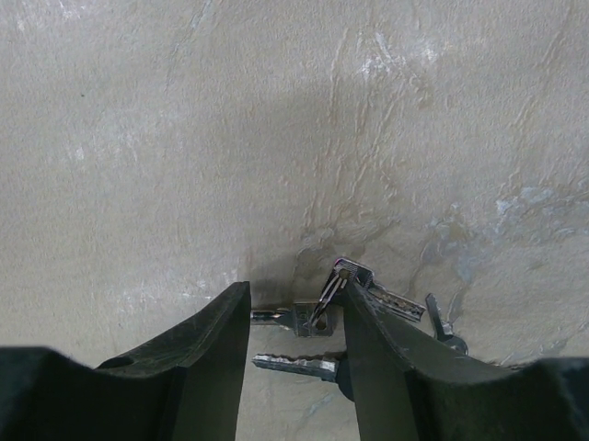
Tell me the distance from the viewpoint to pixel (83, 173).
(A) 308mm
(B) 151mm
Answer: (B) 151mm
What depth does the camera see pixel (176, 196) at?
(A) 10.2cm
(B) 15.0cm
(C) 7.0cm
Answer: (B) 15.0cm
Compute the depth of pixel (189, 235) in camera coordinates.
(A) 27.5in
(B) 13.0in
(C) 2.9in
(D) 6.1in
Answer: (D) 6.1in
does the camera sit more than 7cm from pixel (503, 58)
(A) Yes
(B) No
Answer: (A) Yes
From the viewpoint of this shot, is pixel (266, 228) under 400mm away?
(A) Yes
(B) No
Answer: (A) Yes
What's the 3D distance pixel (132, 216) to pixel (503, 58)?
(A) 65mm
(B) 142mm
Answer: (B) 142mm
